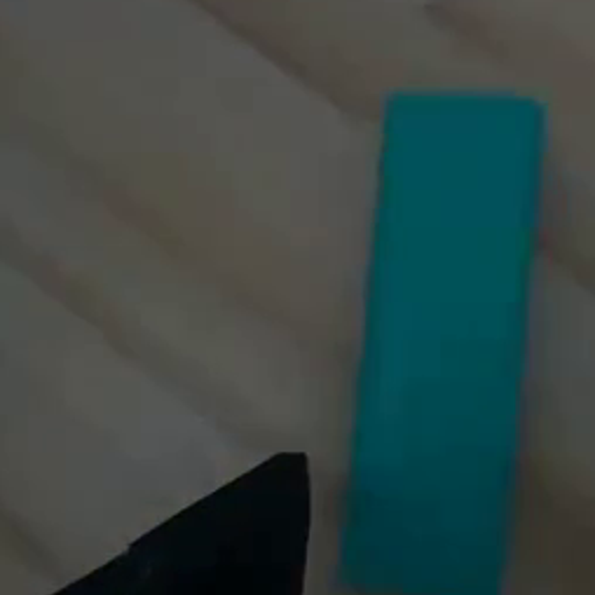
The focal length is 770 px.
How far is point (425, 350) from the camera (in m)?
0.119
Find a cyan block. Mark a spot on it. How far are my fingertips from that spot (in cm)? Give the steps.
Where the fingertips would meet: pixel (483, 483), depth ≈ 10.9 cm
Cyan block: pixel (448, 345), depth ≈ 11.8 cm
Ahead = object depth − fingertip depth = 11.8 − 10.9 = 0.9 cm
Right of the fingertips ≈ -0.4 cm
Down from the fingertips ≈ -2.0 cm
Straight-line distance = √(ahead² + right² + down²) = √(0.9² + (-0.4)² + (-2.0)²) = 2.2 cm
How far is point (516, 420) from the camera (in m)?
0.117
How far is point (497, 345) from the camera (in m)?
0.118
